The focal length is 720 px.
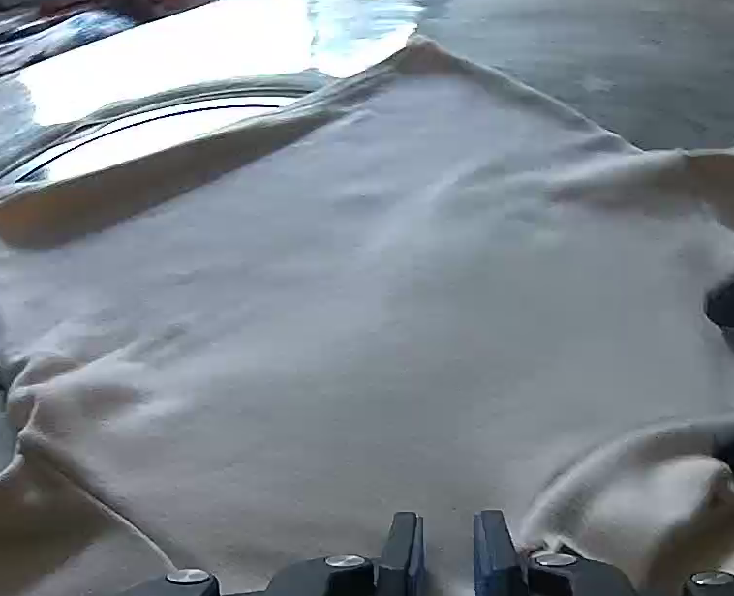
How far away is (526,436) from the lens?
186mm

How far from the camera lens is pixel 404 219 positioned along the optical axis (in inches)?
11.10

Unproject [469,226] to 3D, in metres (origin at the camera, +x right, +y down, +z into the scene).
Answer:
(0.039, -0.027, 0.272)

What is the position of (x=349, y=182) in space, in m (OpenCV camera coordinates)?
(-0.008, -0.051, 0.312)

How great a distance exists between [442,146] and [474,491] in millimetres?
198

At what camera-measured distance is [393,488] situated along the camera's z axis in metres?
0.175

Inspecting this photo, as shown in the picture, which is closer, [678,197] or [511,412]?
[511,412]

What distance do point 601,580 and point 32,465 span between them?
5.89 inches

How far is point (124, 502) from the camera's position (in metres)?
0.173

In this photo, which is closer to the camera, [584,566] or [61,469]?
[584,566]

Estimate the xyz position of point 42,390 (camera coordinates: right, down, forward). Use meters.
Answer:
(-0.098, 0.026, 0.198)

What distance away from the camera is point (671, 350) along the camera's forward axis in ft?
0.679

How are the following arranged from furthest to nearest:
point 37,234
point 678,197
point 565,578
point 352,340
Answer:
point 37,234, point 678,197, point 352,340, point 565,578

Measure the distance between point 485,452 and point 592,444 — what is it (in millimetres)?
29

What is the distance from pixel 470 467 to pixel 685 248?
0.130m

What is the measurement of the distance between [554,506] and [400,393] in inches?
2.43

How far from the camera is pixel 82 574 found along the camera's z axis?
15.9 centimetres

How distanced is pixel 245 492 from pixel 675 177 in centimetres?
21.2

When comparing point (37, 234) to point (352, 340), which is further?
point (37, 234)

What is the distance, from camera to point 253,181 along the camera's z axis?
323 mm

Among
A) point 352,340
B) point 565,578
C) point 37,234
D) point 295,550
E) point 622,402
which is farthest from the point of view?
point 37,234

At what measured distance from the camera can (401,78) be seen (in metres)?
0.397

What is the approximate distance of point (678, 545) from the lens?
14.3 centimetres
